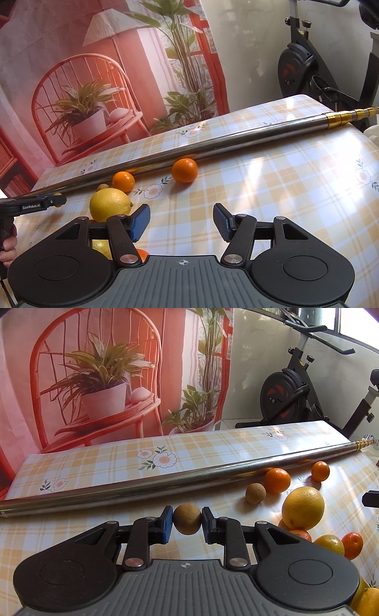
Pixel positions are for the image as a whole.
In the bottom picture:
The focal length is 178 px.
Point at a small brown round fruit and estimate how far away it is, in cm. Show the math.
Position in the image: (187, 518)
Opposite edges: (187, 503), (187, 535)
Apparent size = 535 - 503 = 32 px
Actual size ≈ 2.6 cm
Depth = focal length * actual size / apparent size = 178 * 2.6 / 32 = 14.5 cm
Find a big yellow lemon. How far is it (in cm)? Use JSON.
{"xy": [302, 508], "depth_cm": 16.3}
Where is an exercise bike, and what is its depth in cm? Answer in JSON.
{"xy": [291, 395], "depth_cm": 95.1}
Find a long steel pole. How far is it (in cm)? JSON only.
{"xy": [165, 483], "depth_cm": 21.4}
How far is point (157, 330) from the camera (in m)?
0.421
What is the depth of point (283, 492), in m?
0.238
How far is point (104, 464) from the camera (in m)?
0.277
